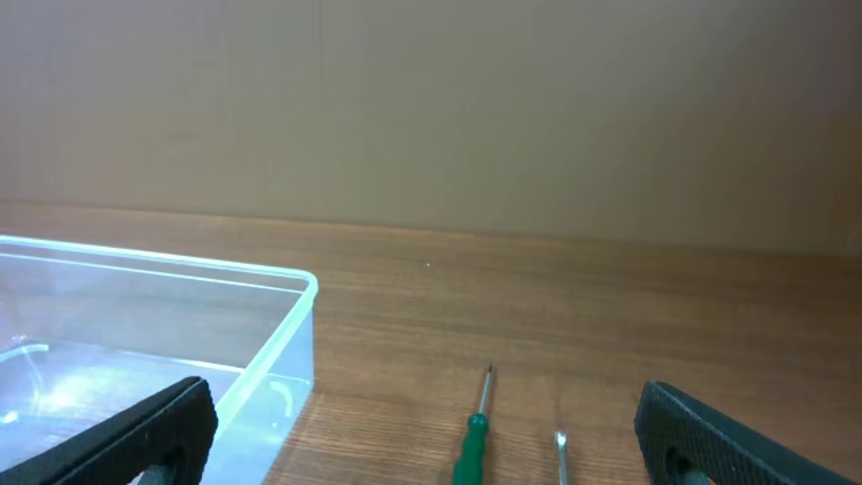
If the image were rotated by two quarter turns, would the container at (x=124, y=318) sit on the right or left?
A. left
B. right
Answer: B.
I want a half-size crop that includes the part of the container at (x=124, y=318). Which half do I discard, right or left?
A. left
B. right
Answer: B.
